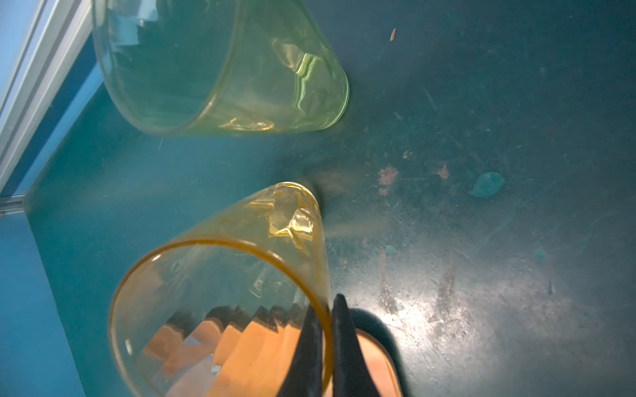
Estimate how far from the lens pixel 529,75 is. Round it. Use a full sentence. The depth of pixel 529,75 is 0.14 m.
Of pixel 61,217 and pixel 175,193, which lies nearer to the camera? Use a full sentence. In the depth comparison of pixel 61,217 and pixel 175,193, the closer one is pixel 175,193.
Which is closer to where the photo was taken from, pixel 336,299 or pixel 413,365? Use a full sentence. From the camera's viewpoint, the closer of pixel 336,299 and pixel 413,365 is pixel 336,299.
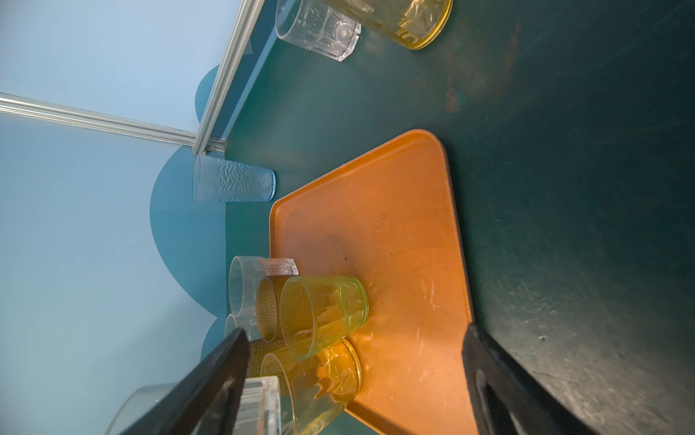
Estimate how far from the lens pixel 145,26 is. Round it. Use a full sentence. The depth of pixel 145,26 is 0.53 m.
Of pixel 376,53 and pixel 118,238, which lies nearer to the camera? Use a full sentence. In the depth comparison of pixel 376,53 and pixel 118,238, the closer one is pixel 376,53.
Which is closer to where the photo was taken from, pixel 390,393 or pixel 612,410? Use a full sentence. From the camera's viewpoint, the closer of pixel 390,393 and pixel 612,410 is pixel 612,410.
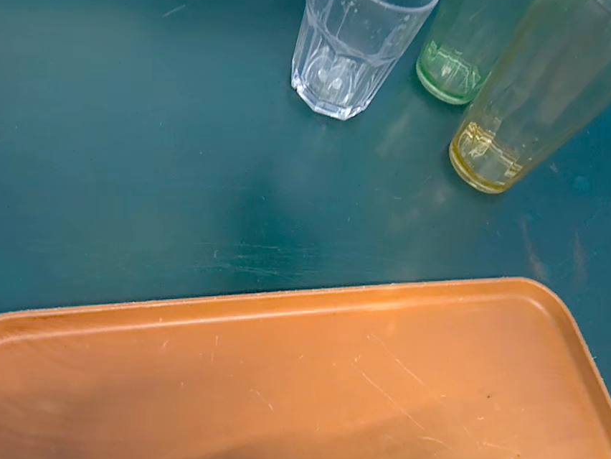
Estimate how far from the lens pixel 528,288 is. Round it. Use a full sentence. The depth of pixel 528,288 is 0.35 m.
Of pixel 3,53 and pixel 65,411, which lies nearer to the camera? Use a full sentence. In the depth comparison of pixel 3,53 and pixel 65,411, the closer one is pixel 65,411.
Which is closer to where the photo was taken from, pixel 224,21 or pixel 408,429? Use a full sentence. From the camera's viewpoint, the closer of pixel 224,21 and pixel 408,429 is pixel 408,429.
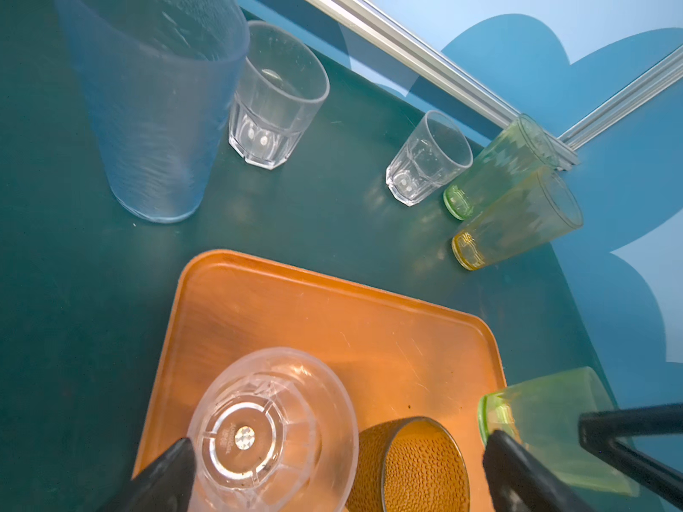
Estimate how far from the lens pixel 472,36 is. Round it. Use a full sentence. The depth of pixel 472,36 is 0.51 m.
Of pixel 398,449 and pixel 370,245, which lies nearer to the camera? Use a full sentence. In the depth comparison of pixel 398,449 and pixel 370,245, the closer one is pixel 398,449.
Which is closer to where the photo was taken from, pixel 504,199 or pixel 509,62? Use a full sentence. From the camera's viewpoint, the closer of pixel 504,199 and pixel 509,62 is pixel 504,199.
